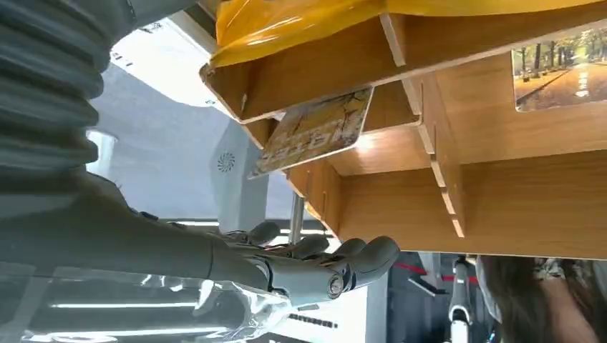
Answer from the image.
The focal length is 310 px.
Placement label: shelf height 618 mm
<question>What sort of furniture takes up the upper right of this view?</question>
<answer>A wooden shelf unit with compartments</answer>
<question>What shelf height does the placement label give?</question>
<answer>618 mm</answer>
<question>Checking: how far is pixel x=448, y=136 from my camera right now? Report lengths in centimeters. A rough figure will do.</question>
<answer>19 centimeters.</answer>
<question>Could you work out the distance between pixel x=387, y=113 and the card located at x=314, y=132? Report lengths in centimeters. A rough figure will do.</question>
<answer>4 centimeters.</answer>
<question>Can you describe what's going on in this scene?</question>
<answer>A dark grey robotic hand and its ribbed arm come in from the left, next to a wooden shelf unit seen at a tilt. A printed card sticks out of one compartment, another with an autumn tree scene is at the right, and shiny yellow material lies along the top. A person's long dark hair shows at the lower right.</answer>
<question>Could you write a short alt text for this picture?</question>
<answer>A dark robotic hand reaches beside a wooden shelf unit holding printed cards.</answer>
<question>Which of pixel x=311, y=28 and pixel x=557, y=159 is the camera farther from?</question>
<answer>Pixel x=557, y=159.</answer>
